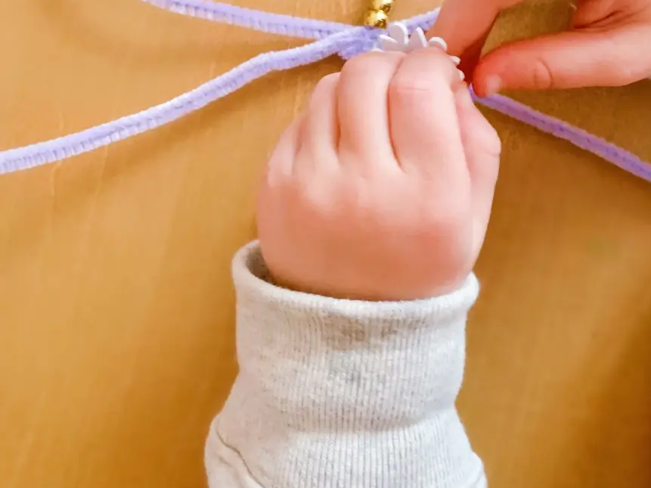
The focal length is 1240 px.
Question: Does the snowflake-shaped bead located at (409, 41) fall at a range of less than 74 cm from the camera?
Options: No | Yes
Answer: Yes

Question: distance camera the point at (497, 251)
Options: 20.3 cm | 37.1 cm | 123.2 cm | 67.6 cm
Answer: 37.1 cm

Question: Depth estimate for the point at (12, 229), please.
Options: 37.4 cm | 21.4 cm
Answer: 37.4 cm

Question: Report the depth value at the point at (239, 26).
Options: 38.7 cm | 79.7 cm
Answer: 38.7 cm

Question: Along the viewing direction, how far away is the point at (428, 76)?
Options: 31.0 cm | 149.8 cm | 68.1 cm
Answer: 31.0 cm

